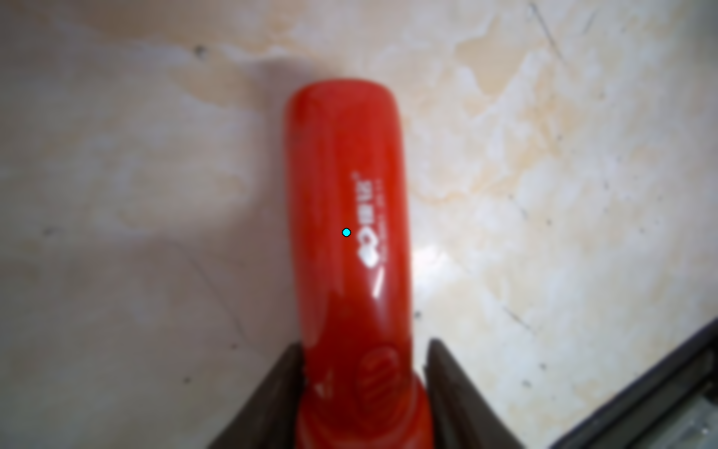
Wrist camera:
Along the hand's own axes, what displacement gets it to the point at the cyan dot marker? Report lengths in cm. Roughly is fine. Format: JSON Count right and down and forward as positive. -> {"right_cm": 0, "down_cm": -5, "forward_cm": -1}
